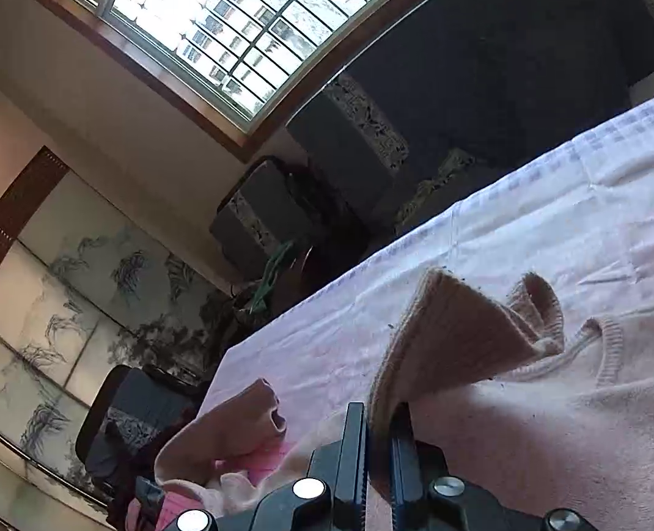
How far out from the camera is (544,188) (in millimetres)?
328

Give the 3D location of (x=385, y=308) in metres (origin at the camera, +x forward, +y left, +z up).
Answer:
(0.417, -0.065, -0.048)

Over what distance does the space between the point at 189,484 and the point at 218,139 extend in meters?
1.61

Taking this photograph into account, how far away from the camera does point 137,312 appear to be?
1.91 m

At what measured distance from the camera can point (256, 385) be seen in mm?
445

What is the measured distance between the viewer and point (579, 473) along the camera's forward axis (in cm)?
13.0

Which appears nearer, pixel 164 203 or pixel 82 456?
pixel 82 456

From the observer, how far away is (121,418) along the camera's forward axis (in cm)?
136.5

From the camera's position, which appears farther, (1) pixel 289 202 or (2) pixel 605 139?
(1) pixel 289 202

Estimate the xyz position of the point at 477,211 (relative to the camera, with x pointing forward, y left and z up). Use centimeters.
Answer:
(39.6, -16.6, 6.5)

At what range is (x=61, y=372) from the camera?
1.63 m

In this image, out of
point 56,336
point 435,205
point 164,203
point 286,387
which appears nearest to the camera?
point 286,387

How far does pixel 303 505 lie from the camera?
0.221ft

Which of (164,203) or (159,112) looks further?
(164,203)

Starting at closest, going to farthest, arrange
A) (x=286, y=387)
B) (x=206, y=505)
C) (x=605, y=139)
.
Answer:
(x=605, y=139) < (x=206, y=505) < (x=286, y=387)

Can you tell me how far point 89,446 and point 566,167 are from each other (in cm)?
181.9

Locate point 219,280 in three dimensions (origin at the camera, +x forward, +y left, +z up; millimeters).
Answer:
(2197, 644, -78)

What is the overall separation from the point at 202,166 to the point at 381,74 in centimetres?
109.2

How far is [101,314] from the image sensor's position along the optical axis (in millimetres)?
1805

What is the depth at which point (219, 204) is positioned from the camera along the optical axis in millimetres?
1993

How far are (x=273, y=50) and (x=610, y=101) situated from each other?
1.41 metres

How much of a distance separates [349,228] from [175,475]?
1114 millimetres

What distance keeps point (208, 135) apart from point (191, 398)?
1211 millimetres
